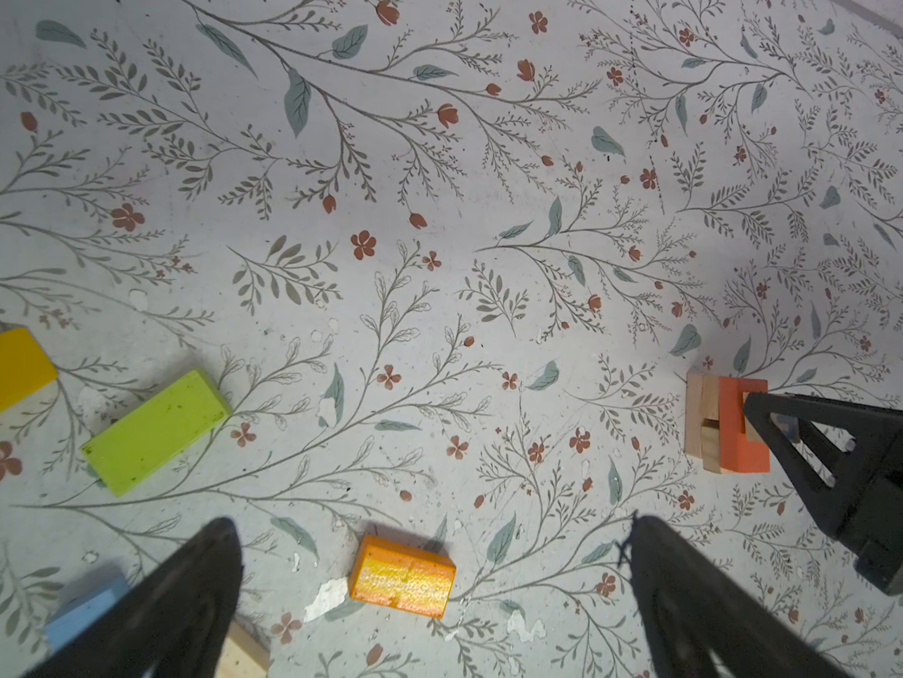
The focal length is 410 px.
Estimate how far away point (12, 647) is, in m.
0.197
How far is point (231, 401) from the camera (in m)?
0.234
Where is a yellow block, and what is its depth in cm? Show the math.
Position in the image: (403, 576)
Edges: (354, 565), (450, 592)
Span in pixels = √((450 − 354)² + (592 − 565)²) = 100 px
True span ≈ 6.0 cm
Distance = focal length × true span / span in pixels = 410 × 6.0 / 100 = 24.6 cm
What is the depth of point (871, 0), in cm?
45.9
